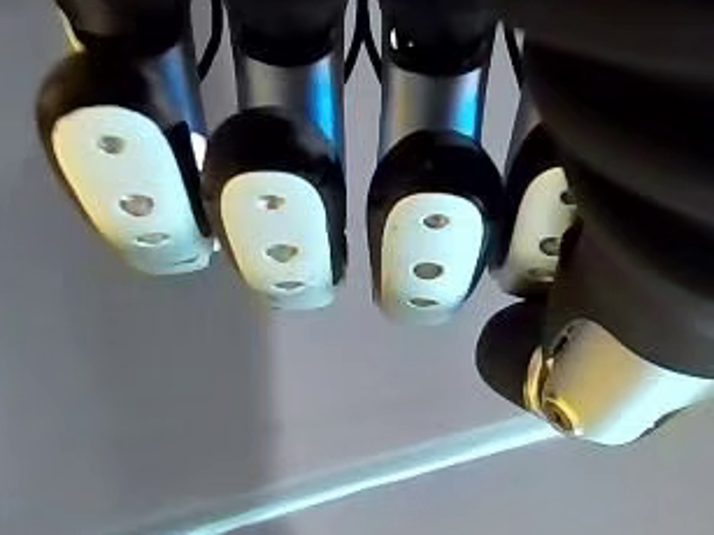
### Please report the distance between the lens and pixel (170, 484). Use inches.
I'd say 31.1 in.

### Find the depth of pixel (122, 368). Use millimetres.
It's about 771 mm away.

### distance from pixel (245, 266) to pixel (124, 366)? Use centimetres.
Around 70.0 cm, point to point.

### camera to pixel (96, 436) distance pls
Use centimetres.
Depth: 76.6 cm.

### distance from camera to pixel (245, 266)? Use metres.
0.116 m or so.

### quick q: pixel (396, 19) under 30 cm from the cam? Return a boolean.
True

